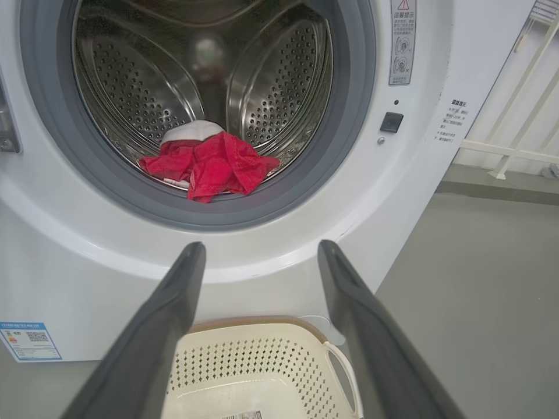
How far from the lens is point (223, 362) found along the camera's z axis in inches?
18.57

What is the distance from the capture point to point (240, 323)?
445 mm

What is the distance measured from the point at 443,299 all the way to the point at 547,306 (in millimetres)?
329

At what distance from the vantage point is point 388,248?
1.396ft

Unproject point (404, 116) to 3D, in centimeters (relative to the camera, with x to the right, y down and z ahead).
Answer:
(14.0, -10.4, 32.1)

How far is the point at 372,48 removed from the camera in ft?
0.89

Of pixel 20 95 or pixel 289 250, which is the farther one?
pixel 289 250

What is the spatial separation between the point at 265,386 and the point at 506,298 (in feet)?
2.42

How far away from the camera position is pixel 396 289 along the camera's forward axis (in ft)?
2.53

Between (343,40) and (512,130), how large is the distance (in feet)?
4.99

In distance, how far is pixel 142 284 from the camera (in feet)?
1.20

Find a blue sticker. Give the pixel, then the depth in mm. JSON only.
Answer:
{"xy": [27, 341], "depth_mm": 393}

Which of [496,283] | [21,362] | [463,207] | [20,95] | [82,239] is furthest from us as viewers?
[463,207]

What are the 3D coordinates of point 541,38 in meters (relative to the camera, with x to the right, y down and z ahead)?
(1.051, -0.686, 1.117)

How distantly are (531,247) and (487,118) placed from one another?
0.62 m

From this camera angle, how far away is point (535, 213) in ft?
4.22

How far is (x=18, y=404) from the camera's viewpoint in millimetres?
394

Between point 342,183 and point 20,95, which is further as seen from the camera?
point 342,183
